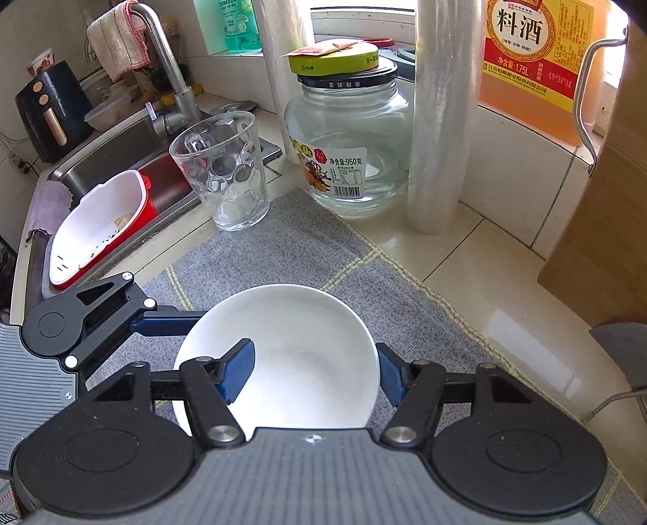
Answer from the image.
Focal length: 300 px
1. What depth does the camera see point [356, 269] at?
24 centimetres
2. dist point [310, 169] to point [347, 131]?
5 centimetres
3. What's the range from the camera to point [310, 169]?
25 centimetres
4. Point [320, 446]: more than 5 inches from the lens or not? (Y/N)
N
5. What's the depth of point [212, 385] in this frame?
8 centimetres
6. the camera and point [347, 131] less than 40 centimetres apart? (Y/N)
Y
